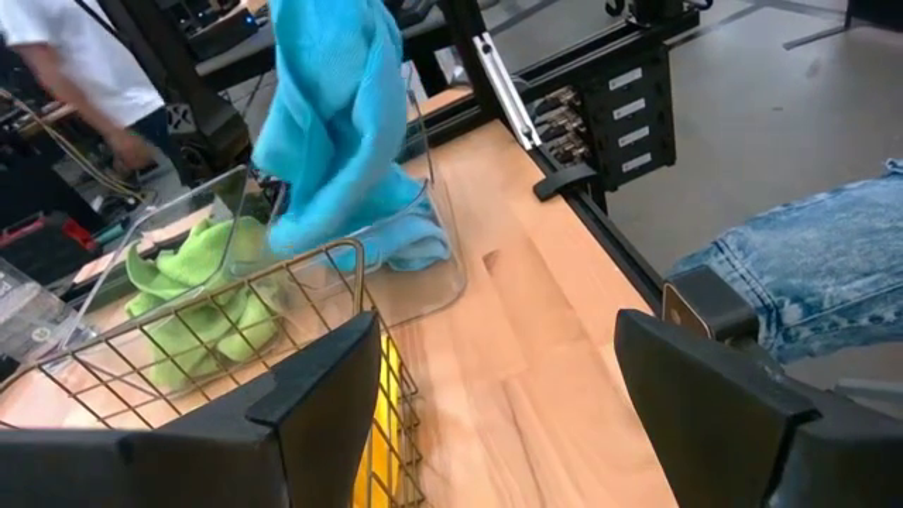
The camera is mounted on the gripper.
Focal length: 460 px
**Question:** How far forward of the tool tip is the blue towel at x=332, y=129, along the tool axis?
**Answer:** approx. 0.274 metres

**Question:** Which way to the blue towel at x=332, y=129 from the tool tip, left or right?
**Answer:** left

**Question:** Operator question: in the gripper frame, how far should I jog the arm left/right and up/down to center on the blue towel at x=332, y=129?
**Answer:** left by 0.107 metres, up by 0.029 metres

